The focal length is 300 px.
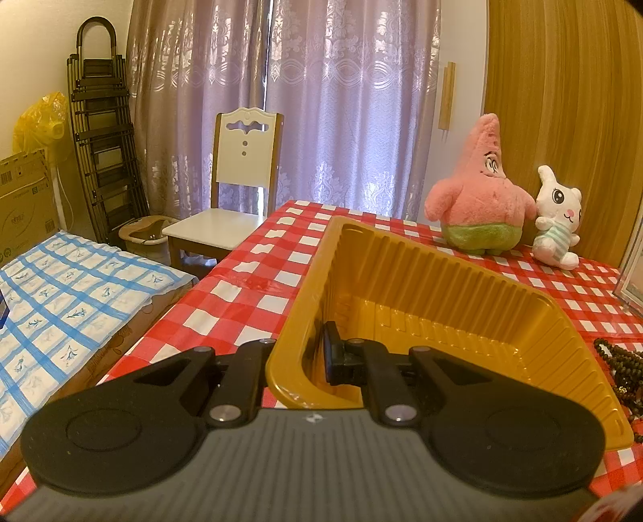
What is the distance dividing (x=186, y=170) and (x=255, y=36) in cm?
85.6

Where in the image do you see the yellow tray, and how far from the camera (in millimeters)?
[461, 281], 254 millimeters

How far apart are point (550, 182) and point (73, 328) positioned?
3.628ft

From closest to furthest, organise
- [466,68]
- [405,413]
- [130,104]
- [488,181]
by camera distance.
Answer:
[405,413] < [488,181] < [466,68] < [130,104]

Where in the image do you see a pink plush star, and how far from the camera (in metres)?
(480, 200), 0.415 metres

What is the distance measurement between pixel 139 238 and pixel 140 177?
1.611 feet

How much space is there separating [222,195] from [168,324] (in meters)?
1.437

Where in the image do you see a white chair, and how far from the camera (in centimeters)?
[245, 166], 142.1 centimeters

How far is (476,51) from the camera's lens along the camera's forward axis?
1.551ft

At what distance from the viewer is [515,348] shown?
248 mm

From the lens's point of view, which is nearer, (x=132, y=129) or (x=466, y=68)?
(x=466, y=68)

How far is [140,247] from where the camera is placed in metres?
1.521

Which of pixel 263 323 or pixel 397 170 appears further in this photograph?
pixel 397 170

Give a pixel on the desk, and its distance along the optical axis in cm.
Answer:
(249, 289), 32.6 cm

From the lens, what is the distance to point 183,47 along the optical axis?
1.291m

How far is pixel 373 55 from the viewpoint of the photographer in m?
1.129

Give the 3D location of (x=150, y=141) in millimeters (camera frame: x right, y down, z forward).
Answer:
(-1054, -738, 1623)

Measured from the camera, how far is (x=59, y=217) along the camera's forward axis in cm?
121.9

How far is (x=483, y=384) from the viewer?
6.6 centimetres

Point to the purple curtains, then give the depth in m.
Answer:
[314, 100], 1.294 m

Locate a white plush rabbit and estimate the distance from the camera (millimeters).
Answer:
[558,224], 410 millimeters

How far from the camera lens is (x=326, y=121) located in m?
1.341

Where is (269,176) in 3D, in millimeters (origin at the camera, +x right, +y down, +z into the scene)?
(-212, -384, 1400)
